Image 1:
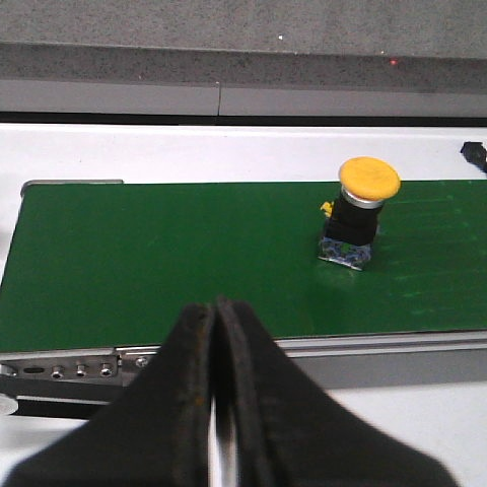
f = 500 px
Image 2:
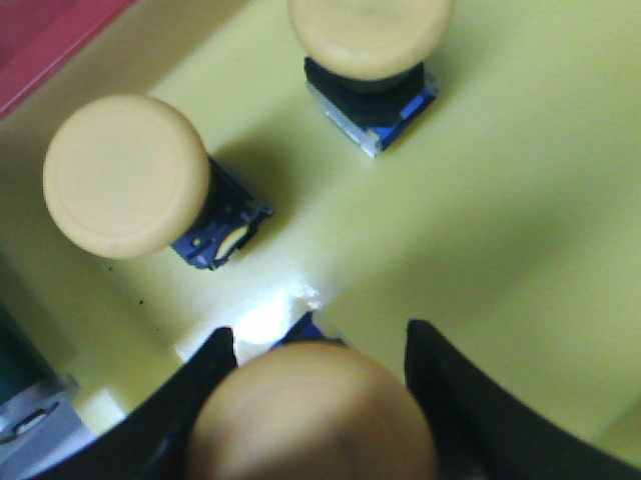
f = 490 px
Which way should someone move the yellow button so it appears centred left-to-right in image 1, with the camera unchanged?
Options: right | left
left

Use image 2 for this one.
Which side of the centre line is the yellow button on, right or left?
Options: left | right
left

